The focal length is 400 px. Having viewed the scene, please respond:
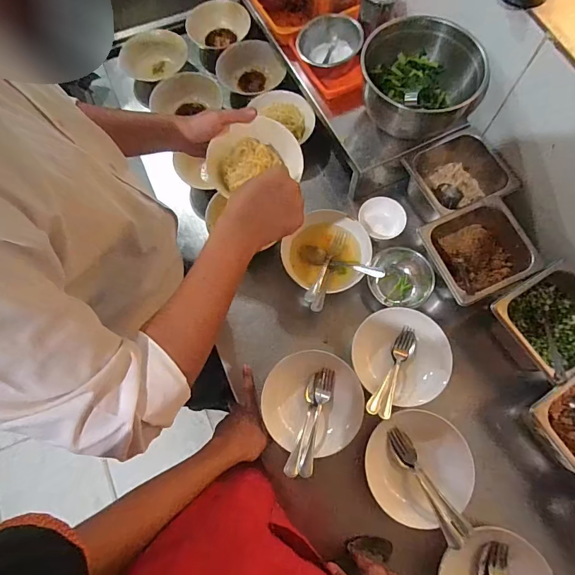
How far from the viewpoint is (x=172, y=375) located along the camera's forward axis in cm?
41.2

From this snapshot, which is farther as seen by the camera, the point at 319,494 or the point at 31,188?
the point at 319,494

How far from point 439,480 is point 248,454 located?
1.025ft

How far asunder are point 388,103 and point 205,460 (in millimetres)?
686

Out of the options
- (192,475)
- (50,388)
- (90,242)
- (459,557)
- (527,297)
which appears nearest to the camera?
(50,388)

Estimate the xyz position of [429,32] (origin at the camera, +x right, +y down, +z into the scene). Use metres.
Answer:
(0.248, -0.446, 0.693)

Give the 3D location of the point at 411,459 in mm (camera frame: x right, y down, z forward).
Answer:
(208, 289, 665)

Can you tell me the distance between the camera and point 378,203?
0.81m

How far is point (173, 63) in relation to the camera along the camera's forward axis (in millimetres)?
991

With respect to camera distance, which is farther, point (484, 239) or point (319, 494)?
point (484, 239)

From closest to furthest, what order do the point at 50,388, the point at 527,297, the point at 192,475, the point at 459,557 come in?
the point at 50,388
the point at 192,475
the point at 459,557
the point at 527,297

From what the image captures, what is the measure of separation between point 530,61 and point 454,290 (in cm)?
38.5

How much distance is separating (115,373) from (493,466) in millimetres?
685

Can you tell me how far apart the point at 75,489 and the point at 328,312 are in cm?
135.5

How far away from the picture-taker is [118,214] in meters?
0.47

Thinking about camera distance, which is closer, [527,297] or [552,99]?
[552,99]

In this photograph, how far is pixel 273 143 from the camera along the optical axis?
2.236 feet

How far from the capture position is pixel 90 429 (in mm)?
364

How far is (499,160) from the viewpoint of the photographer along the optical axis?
2.527ft

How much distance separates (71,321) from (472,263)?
708 millimetres

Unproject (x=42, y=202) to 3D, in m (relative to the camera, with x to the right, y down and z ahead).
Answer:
(-0.212, -0.073, 0.342)

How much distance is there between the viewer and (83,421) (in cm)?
35.6

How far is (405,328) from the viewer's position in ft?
2.43
